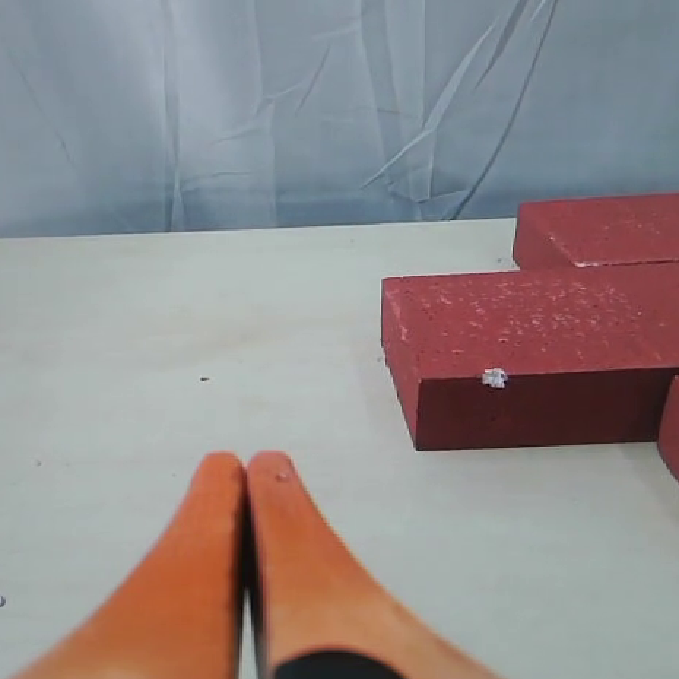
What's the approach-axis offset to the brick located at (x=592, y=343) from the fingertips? 26.8 centimeters
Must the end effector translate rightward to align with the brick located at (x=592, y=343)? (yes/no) yes
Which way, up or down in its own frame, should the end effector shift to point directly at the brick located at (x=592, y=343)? down
